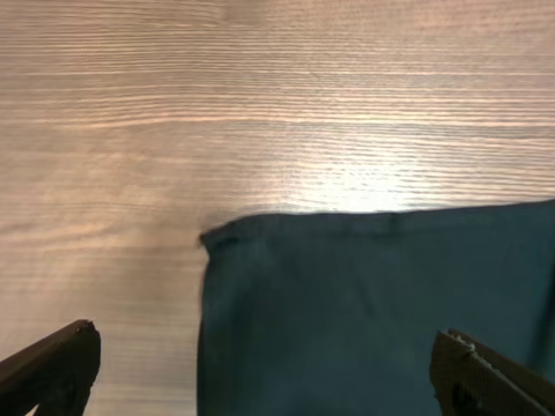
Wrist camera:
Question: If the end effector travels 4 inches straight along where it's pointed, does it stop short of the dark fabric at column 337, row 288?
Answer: yes

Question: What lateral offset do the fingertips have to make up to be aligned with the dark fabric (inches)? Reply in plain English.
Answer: It comes to 2 inches right.

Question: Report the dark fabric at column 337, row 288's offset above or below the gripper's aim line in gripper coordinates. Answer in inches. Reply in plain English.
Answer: Move 4 inches down.

